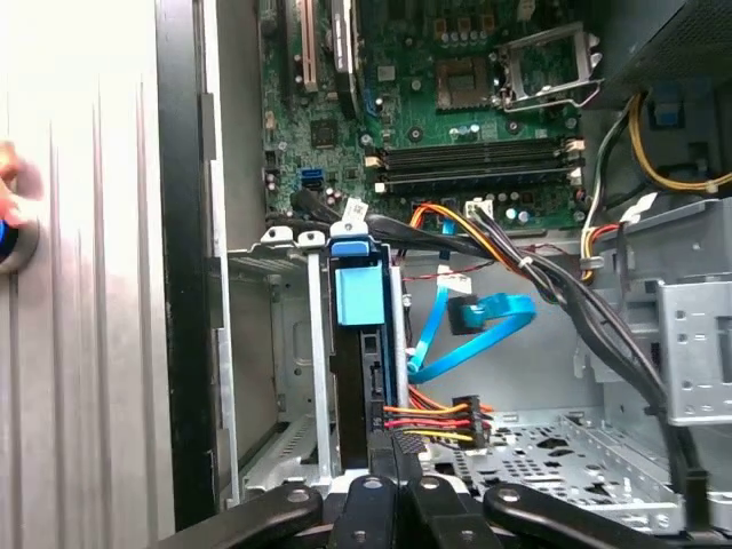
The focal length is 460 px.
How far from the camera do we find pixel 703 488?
188 millimetres

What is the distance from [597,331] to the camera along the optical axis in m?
0.24

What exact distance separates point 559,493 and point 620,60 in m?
0.27

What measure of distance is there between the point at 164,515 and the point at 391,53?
419mm

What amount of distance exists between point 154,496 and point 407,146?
0.35 metres

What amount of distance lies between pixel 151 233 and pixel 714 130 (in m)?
0.46

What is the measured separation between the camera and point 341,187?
0.35 meters

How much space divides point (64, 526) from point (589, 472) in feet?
1.35

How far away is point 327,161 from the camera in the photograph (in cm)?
35.6

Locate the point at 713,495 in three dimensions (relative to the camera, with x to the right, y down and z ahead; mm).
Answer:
(150, 93, 193)

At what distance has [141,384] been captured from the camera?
378mm

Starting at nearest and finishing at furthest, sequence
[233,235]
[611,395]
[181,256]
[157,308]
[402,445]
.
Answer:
[402,445]
[181,256]
[233,235]
[611,395]
[157,308]

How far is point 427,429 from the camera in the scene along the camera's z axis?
207mm

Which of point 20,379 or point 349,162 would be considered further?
point 20,379

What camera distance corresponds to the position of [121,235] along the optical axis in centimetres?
38.5

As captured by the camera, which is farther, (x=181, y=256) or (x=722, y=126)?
(x=722, y=126)

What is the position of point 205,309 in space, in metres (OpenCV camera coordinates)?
(-0.069, 0.013, 0.197)

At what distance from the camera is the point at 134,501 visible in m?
0.37

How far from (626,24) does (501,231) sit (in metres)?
0.15

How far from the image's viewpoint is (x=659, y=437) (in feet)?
0.89

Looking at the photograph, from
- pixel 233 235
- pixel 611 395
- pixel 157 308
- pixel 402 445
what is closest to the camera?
pixel 402 445

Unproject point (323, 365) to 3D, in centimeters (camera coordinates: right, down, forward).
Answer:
(-1.9, 4.0, 21.3)

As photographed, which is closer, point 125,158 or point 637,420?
point 637,420
